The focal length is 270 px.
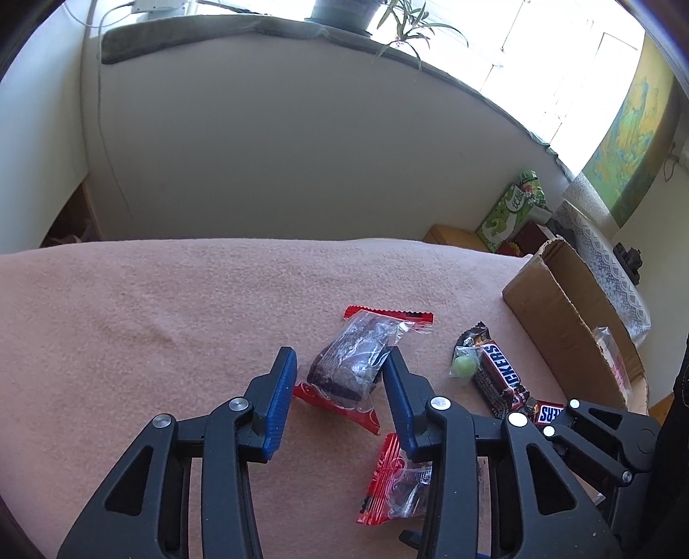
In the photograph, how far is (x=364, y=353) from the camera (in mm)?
116

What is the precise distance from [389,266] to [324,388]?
12.4 cm

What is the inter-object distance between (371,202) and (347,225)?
0.308ft

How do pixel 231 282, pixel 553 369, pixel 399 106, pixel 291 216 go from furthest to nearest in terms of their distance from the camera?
1. pixel 291 216
2. pixel 399 106
3. pixel 553 369
4. pixel 231 282

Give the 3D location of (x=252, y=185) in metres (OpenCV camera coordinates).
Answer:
(-0.191, -0.218, 0.527)

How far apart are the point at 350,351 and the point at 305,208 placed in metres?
0.557

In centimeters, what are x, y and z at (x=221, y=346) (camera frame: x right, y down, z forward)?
(-6.3, 3.3, 13.0)

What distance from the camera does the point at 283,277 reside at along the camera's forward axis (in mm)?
171

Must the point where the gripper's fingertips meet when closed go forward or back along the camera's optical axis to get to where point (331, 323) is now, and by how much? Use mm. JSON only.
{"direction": "forward", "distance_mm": 30}

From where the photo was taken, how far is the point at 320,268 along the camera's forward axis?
0.610ft

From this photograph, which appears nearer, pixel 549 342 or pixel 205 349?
pixel 205 349

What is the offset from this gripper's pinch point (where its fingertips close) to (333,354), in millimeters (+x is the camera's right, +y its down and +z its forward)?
(-3, -3, -13)

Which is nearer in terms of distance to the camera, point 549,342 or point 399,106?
point 549,342

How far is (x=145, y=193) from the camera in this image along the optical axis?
445mm

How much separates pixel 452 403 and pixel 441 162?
681 mm

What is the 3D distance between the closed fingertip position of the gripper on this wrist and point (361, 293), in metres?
0.061

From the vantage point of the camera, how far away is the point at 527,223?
0.707 metres

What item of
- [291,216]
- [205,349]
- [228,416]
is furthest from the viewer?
[291,216]

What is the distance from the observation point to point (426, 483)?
8.8 cm

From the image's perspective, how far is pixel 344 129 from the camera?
0.483 metres

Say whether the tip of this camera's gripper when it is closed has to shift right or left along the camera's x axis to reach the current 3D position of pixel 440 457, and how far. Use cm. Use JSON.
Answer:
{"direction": "right", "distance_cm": 2.7}

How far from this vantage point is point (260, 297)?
0.157m

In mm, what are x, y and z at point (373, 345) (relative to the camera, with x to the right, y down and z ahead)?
(15, 28, 120)

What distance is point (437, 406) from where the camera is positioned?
74mm

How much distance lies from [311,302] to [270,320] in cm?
2.9

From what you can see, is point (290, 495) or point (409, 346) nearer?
point (290, 495)
